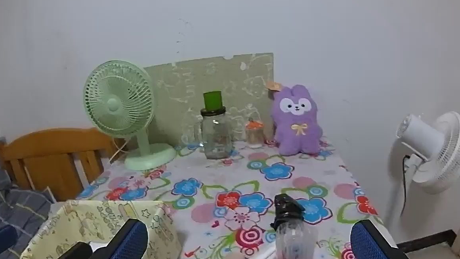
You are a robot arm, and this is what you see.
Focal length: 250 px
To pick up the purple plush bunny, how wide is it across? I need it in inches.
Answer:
~4.8 inches
